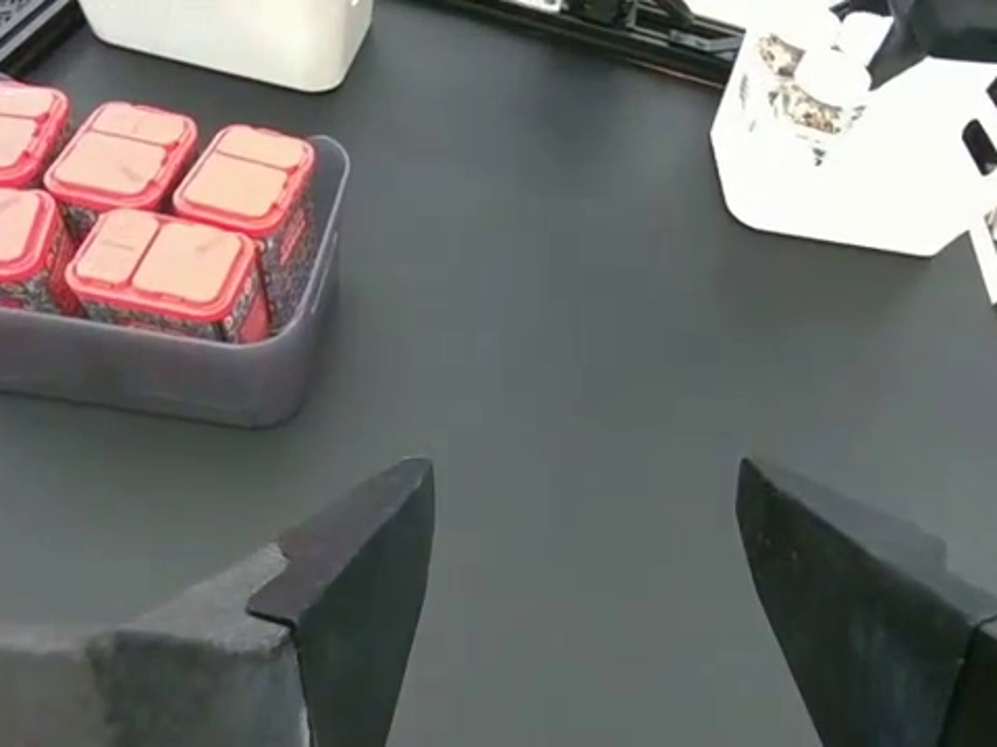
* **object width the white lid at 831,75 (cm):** 4.7
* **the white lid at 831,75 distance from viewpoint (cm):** 42.8
